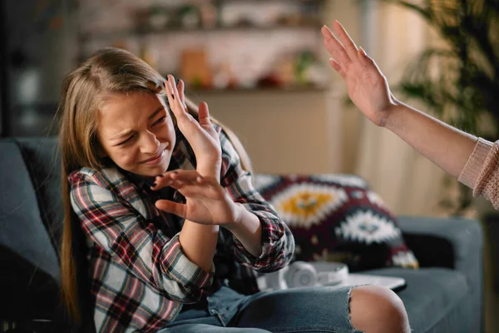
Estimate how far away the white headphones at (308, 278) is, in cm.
151.7
